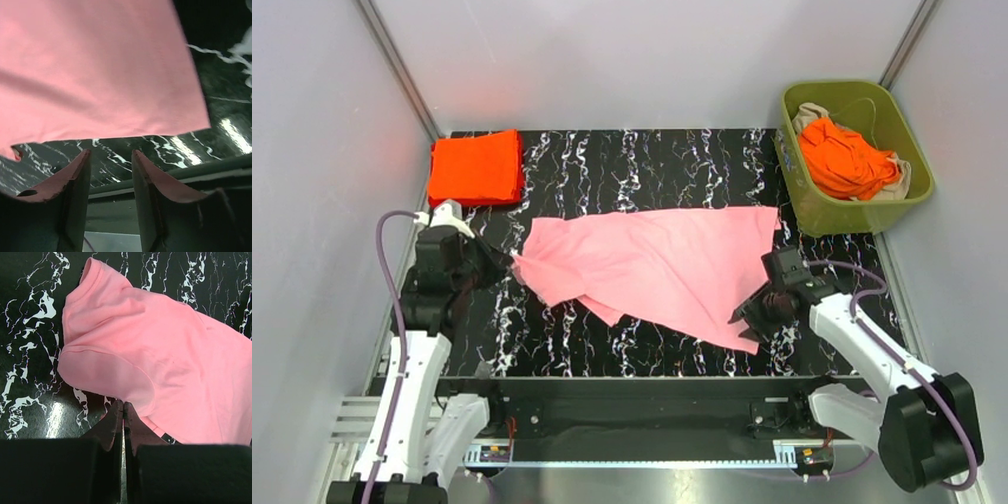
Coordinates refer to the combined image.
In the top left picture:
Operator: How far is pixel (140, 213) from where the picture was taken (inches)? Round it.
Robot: Looks like 4 inches.
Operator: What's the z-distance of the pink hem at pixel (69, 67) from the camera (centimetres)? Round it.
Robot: Roughly 17 centimetres from the viewpoint.
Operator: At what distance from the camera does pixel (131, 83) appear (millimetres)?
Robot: Looks like 161 millimetres.
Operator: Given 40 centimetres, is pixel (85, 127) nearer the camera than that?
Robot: Yep
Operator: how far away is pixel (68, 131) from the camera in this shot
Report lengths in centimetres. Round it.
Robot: It's about 23 centimetres away.
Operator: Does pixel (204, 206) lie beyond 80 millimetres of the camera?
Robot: Nope
